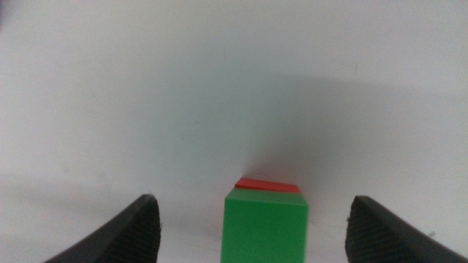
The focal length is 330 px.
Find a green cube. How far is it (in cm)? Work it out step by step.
Location: (265, 214)
Opposite edges: (223, 225), (305, 230)
Span in pixels = √((305 - 223)² + (230 - 225)²) = 82 px
True span ≈ 5.1 cm
Distance = focal length × true span / span in pixels = 330 × 5.1 / 82 = 20.5 cm
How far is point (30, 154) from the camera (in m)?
0.326
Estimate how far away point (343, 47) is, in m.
0.297
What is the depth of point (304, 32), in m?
0.300
